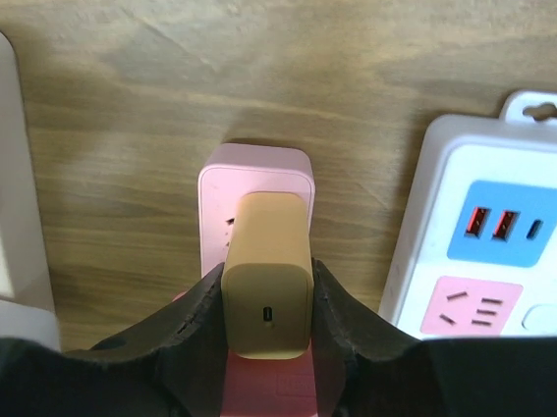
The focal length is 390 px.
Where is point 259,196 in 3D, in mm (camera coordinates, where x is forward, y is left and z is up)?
(142, 7, 4)

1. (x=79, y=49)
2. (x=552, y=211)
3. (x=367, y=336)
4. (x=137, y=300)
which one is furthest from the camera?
(x=137, y=300)

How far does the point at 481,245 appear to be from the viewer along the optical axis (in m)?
0.15

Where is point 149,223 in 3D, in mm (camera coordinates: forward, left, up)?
(196, 65, -8)

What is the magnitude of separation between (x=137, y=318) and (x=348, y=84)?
180 millimetres

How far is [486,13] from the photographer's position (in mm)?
134

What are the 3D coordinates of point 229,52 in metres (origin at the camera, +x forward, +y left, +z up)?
(0.151, 0.019, 0.060)

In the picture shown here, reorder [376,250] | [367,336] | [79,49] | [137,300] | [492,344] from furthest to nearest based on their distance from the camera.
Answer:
[137,300], [376,250], [79,49], [367,336], [492,344]

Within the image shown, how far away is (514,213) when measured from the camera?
0.462ft

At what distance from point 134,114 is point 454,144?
0.421 feet

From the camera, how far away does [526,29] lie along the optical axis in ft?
0.44

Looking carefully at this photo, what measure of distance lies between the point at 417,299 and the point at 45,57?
0.18m

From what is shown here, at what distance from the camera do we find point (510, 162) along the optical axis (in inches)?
5.09

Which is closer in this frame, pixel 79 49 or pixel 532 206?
pixel 532 206

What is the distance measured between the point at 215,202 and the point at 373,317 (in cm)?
7.9

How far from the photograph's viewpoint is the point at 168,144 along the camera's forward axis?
173 mm

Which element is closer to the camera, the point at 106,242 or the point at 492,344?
the point at 492,344

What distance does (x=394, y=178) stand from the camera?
16.8 cm

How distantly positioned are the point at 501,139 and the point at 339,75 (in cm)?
6.2

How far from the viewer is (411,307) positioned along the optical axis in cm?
16.6

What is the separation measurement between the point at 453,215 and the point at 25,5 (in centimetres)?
18.0

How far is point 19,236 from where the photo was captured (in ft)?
0.62

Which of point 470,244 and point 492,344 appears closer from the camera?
point 492,344
